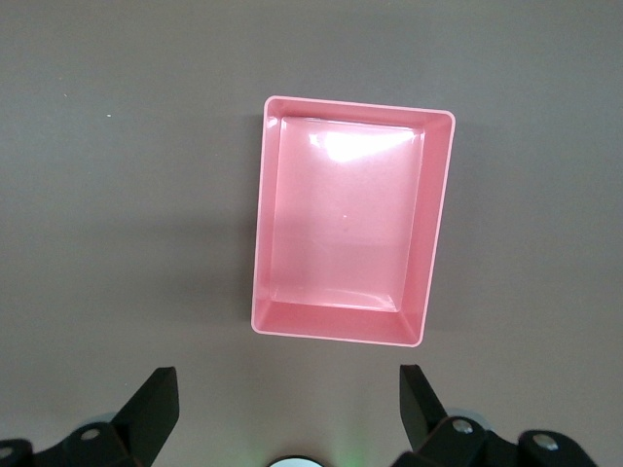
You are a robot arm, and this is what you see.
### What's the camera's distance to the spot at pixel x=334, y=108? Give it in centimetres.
Around 50 cm.

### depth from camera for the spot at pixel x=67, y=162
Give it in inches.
The camera is 23 in from the spot at pixel x=67, y=162.

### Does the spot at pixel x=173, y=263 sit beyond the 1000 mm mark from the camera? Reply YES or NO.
NO

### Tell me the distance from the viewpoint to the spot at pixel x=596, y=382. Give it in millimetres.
640 mm.

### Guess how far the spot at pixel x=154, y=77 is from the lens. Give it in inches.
I'd say 22 in.

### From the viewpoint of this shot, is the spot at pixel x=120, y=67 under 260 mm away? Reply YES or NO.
NO

